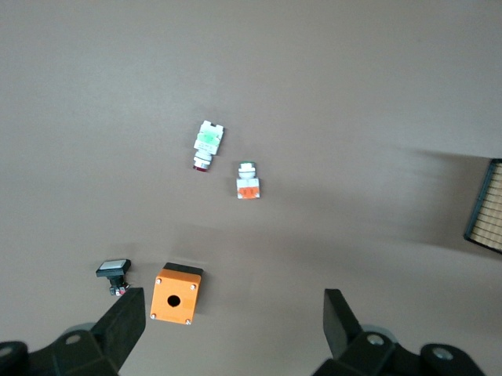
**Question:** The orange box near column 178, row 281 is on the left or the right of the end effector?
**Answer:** left

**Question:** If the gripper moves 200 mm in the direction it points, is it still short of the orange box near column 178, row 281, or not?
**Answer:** yes

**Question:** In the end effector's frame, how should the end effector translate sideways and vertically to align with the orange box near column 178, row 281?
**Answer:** left: 115 mm, then down: 117 mm

